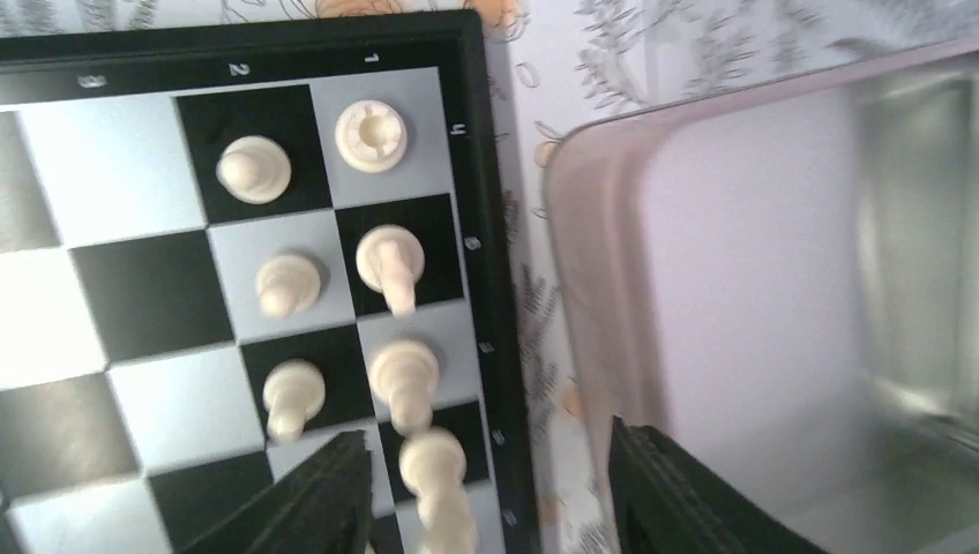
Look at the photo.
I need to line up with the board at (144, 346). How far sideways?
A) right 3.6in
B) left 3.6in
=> B)
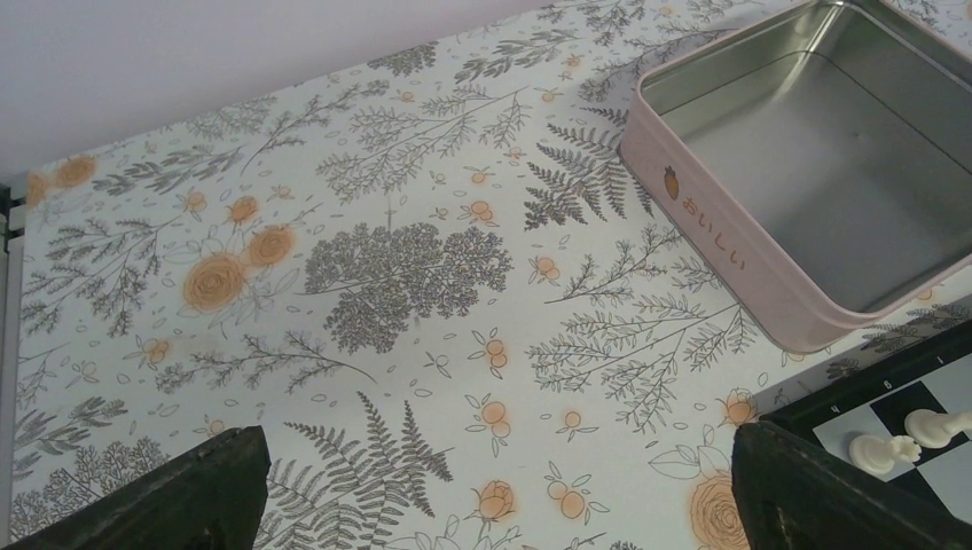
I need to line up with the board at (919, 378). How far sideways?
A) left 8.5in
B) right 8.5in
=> B)
